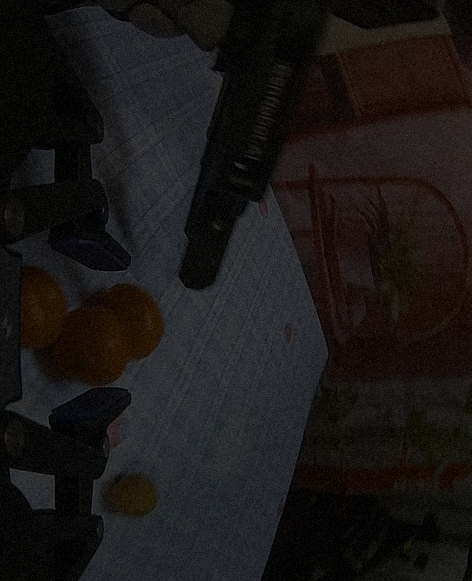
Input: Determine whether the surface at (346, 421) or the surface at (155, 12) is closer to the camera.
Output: The surface at (155, 12).
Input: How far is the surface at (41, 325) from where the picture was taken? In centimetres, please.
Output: 13.5 cm.
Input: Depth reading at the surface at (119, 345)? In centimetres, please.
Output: 16.4 cm.
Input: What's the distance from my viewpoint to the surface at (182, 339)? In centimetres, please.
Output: 27.3 cm.
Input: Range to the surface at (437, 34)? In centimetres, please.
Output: 63.4 cm.
